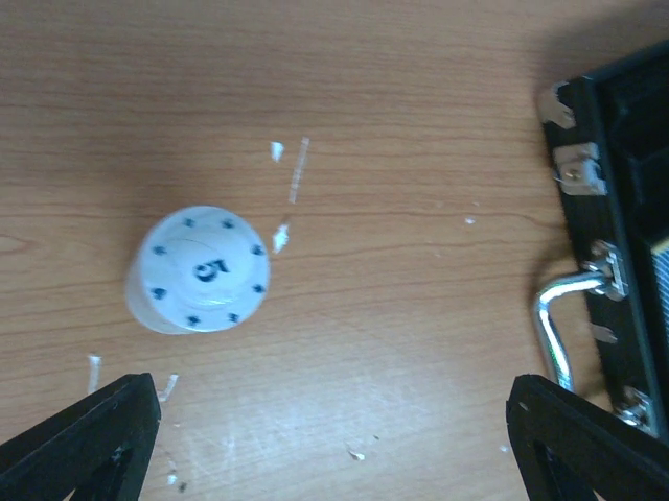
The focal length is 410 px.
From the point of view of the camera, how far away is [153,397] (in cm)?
9.4

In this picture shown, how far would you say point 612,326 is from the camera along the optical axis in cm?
23.6

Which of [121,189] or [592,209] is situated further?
[592,209]

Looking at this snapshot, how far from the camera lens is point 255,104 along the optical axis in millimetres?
175

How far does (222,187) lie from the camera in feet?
0.575

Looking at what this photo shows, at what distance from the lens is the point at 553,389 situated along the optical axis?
8.0cm

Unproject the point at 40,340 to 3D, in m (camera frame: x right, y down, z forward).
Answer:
(-0.116, 0.035, 0.161)

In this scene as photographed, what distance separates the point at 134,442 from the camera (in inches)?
3.33

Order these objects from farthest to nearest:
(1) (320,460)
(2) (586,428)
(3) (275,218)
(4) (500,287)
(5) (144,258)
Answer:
(4) (500,287) > (1) (320,460) > (3) (275,218) > (5) (144,258) > (2) (586,428)

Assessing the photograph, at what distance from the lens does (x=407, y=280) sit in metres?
0.208

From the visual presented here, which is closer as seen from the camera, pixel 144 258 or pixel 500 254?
pixel 144 258

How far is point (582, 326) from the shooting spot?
0.249 metres

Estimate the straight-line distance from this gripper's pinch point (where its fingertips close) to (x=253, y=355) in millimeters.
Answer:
101

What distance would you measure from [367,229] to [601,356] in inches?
7.06

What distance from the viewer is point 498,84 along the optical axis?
0.688ft

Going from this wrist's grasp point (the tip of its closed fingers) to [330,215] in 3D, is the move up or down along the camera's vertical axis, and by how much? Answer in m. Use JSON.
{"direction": "up", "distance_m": 0.052}

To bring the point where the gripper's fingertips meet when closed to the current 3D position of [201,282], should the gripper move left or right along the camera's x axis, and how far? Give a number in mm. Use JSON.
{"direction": "left", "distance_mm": 39}

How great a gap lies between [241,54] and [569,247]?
20.5 centimetres

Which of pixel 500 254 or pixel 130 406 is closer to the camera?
pixel 130 406

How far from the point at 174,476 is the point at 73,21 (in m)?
0.193

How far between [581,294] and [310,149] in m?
0.186

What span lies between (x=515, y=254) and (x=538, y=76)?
9.6cm

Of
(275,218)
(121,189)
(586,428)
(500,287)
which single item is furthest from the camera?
(500,287)

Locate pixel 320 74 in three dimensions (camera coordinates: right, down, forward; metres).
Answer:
(-0.005, -0.080, 0.182)

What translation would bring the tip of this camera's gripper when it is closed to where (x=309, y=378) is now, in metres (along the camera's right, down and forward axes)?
(-0.011, 0.027, 0.103)

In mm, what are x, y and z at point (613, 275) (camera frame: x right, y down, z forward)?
(150, 12, 215)
